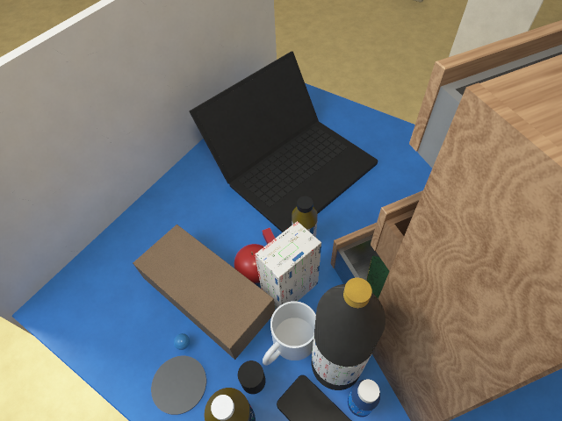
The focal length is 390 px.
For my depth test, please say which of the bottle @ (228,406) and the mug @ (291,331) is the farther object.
mug

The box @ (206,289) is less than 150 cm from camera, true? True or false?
true

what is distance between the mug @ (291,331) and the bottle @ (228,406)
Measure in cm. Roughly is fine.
22

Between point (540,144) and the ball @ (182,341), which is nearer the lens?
point (540,144)

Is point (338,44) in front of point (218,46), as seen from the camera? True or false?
false

